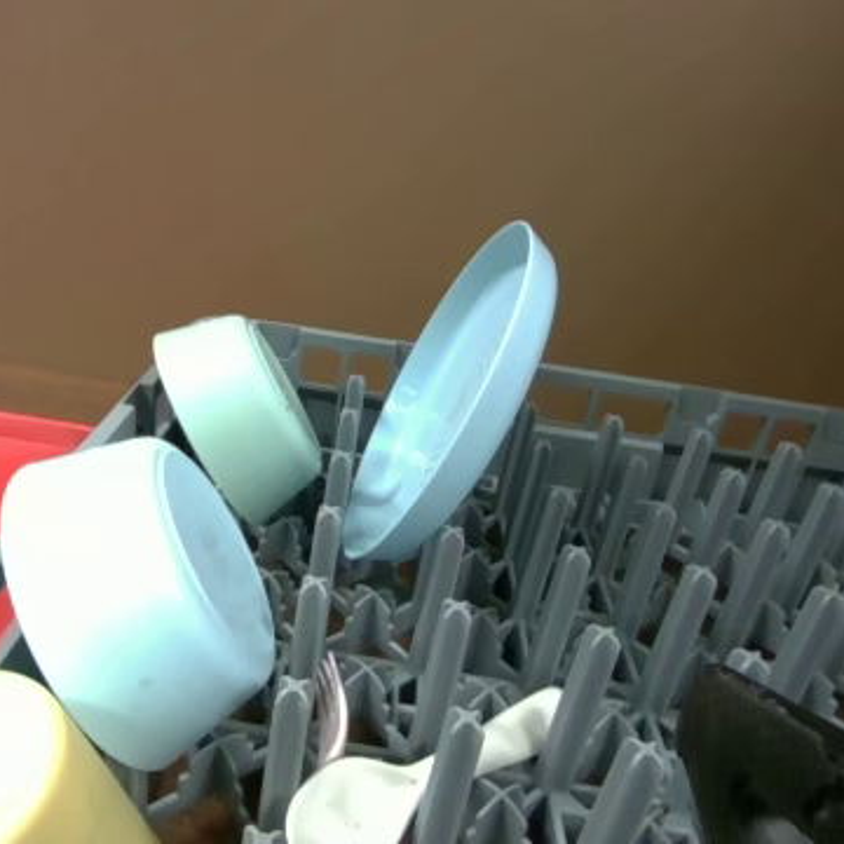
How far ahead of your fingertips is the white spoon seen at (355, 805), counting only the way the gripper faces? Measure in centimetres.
10.3 centimetres
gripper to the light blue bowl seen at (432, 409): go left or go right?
Right
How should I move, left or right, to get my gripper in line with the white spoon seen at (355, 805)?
Right
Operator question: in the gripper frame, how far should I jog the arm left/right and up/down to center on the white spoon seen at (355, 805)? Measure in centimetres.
Right 1.1 centimetres, down 14.8 centimetres
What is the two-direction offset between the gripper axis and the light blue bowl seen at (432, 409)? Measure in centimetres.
Right 6.0 centimetres, down 9.8 centimetres
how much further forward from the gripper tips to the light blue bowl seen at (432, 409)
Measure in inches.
12.3 inches
